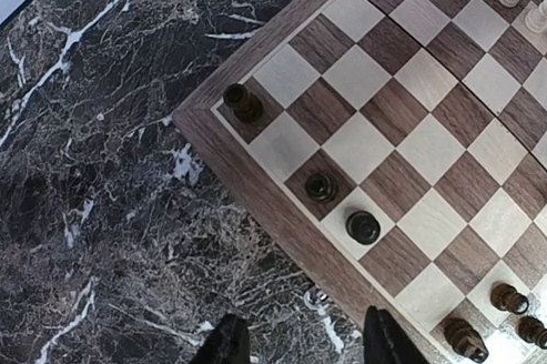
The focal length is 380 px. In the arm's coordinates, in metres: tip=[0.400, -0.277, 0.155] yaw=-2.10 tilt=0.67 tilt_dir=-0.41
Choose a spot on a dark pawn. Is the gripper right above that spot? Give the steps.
Dark pawn: pixel (246, 108)
Spot straight below the gripper: (325, 273)
Offset right in the picture ≈ -0.040 m
Offset up in the picture ≈ 0.092 m
Picture right, in the arm's axes = (cos(yaw), sin(yaw)) = (cos(-2.10), sin(-2.10)) = (-0.505, -0.863)
Picture up, in the arm's axes = (-sin(yaw), cos(yaw)) = (0.863, -0.505)
Move = offset right × picture right + offset up × picture up = -0.040 × (-0.505, -0.863) + 0.092 × (0.863, -0.505) = (0.100, -0.012) m
Goal = tip + move = (0.400, -0.277) + (0.100, -0.012) = (0.500, -0.289) m
Length of the move = √(0.100² + (-0.012)²) = 0.101 m
Lined up (within 0.02 m)? 0.101 ≥ 0.02, so no
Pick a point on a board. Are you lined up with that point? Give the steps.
Board: pixel (402, 86)
Spot straight below the gripper: (325, 273)
Offset right in the picture ≈ 0.048 m
Offset up in the picture ≈ 0.106 m
Picture right, in the arm's axes = (cos(yaw), sin(yaw)) = (cos(-2.10), sin(-2.10)) = (-0.505, -0.863)
Picture up, in the arm's axes = (-sin(yaw), cos(yaw)) = (0.863, -0.505)
Move = offset right × picture right + offset up × picture up = 0.048 × (-0.505, -0.863) + 0.106 × (0.863, -0.505) = (0.067, -0.095) m
Goal = tip + move = (0.400, -0.277) + (0.067, -0.095) = (0.467, -0.372) m
Length of the move = √(0.067² + (-0.095)²) = 0.116 m
Lined up (within 0.02 m)? 0.116 ≥ 0.02, so no
